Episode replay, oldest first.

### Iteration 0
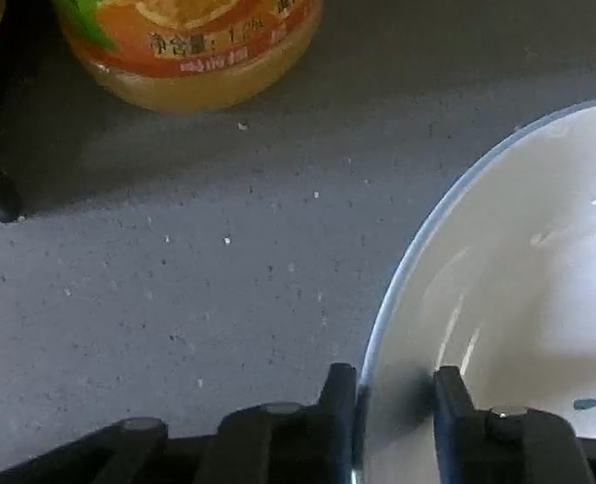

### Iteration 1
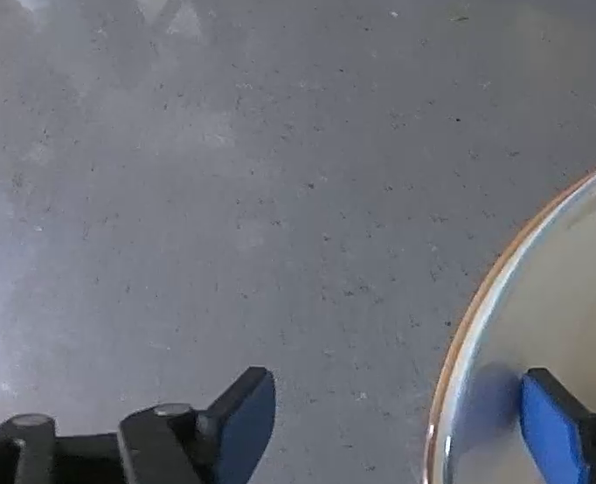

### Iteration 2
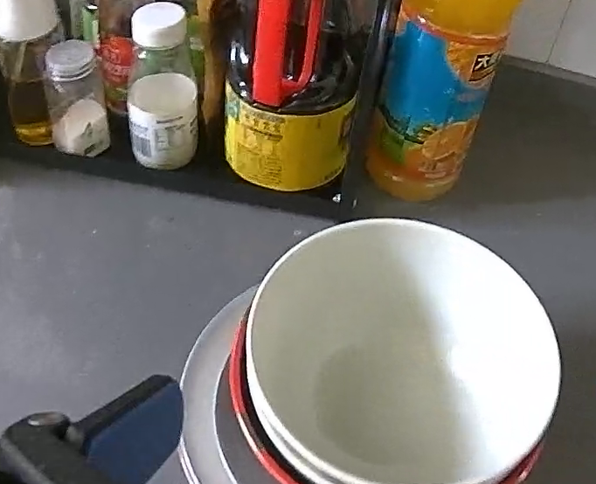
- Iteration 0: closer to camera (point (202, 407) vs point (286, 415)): point (286, 415)
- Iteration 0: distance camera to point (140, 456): 87 mm
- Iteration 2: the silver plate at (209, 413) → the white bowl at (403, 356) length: 118 mm
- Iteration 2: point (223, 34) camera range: 471 mm
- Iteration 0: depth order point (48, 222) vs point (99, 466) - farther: point (48, 222)
